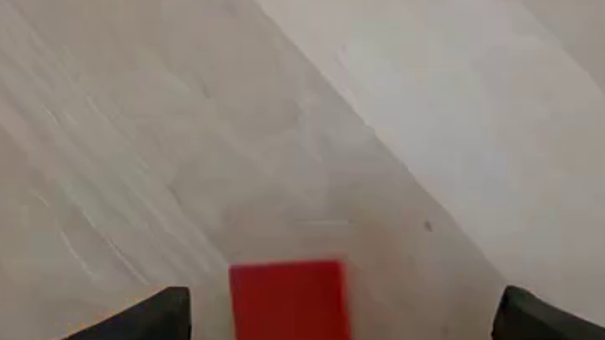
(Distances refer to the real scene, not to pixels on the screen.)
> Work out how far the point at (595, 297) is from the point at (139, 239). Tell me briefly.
Around 0.115 m, point to point.
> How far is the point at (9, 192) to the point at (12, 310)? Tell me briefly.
Best guess: 0.032 m.
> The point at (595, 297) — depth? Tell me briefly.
Looks like 0.129 m.
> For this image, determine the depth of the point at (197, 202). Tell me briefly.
About 0.140 m.
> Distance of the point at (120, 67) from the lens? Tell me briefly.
Depth: 0.147 m.
